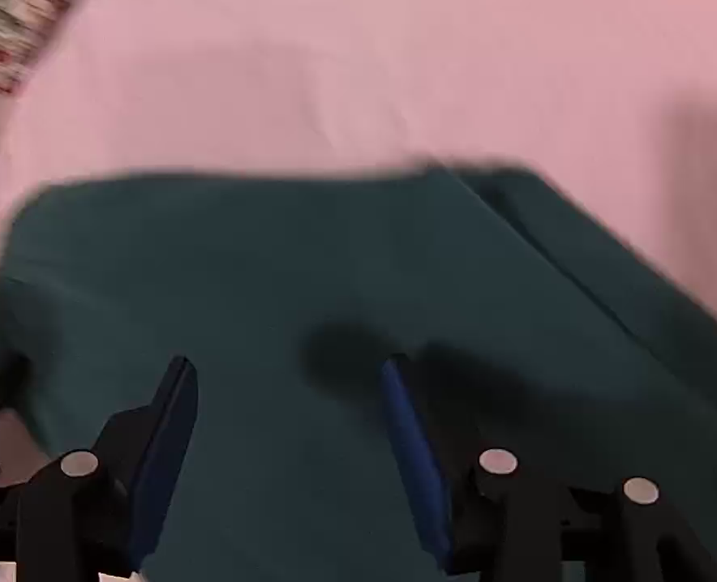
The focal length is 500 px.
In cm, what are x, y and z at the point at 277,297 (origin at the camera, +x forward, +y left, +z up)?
(16.4, 2.6, -0.2)

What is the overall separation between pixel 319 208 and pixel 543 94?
0.279 ft

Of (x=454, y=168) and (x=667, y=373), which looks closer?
(x=667, y=373)

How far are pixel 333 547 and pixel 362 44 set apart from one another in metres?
0.182

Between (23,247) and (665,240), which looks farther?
(23,247)

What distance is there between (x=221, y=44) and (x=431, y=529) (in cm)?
23.8

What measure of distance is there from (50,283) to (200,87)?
127mm

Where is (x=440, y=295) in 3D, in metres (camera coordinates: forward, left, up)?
(0.144, -0.024, -0.001)

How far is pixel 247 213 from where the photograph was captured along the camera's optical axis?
179mm

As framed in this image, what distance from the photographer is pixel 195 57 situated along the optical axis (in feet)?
0.766

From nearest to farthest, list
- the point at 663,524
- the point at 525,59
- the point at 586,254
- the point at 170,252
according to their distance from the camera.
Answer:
the point at 663,524 → the point at 586,254 → the point at 525,59 → the point at 170,252

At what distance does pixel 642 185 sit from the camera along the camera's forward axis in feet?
0.419

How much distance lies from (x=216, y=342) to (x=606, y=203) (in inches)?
5.33

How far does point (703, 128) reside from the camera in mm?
120

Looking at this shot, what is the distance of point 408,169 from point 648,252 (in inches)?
3.23

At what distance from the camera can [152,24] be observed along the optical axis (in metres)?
0.263

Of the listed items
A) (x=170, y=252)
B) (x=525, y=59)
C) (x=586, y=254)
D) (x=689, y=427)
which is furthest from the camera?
(x=170, y=252)

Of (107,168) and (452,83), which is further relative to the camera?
(107,168)

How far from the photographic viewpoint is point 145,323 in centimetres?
18.9

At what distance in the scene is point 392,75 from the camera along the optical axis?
0.175 meters

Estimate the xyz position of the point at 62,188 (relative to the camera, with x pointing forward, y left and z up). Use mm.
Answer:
(244, 167, 56)

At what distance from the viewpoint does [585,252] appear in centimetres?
13.0

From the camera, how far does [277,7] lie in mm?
212
